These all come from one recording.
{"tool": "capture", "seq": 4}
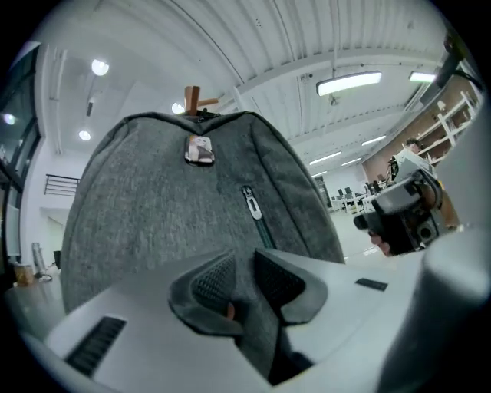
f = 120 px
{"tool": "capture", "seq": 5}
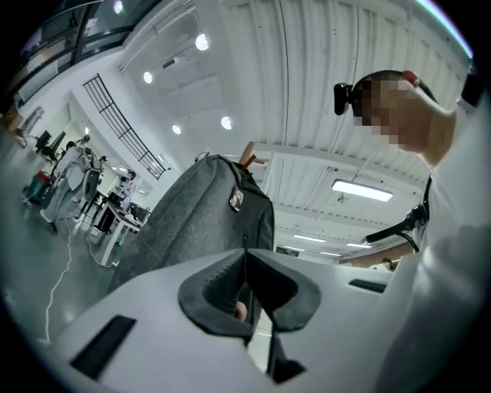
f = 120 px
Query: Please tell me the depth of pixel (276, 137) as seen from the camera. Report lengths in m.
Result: approximately 1.56 meters
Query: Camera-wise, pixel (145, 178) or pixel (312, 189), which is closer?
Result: pixel (312, 189)
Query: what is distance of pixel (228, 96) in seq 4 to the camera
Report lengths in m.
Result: approximately 1.17 meters
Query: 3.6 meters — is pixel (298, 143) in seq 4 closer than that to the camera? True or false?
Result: true
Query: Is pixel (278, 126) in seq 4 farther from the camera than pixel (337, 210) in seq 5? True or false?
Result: false
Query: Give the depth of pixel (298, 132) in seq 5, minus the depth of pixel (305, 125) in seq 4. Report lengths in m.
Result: -0.73 meters
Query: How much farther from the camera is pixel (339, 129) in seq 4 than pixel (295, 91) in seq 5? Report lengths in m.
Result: 1.14 meters
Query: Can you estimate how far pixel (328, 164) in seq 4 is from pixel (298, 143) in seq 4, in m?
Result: approximately 2.23 meters
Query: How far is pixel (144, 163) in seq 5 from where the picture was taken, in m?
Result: approximately 3.50 meters
